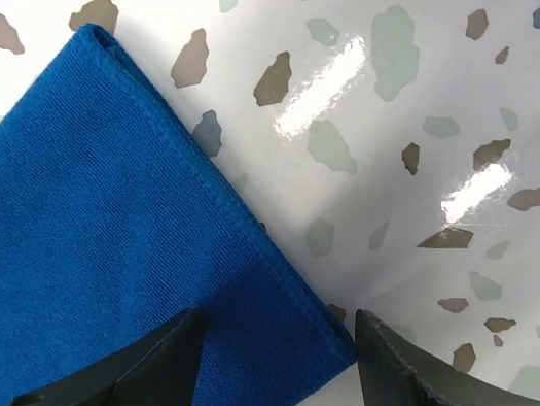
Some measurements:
Is the closest approach of the TCP's axis to the blue towel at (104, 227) within 5cm?
Answer: No.
Give the depth of the blue towel relative to the camera. Reply in plain English.
Answer: The camera is 14.8cm from the blue towel.
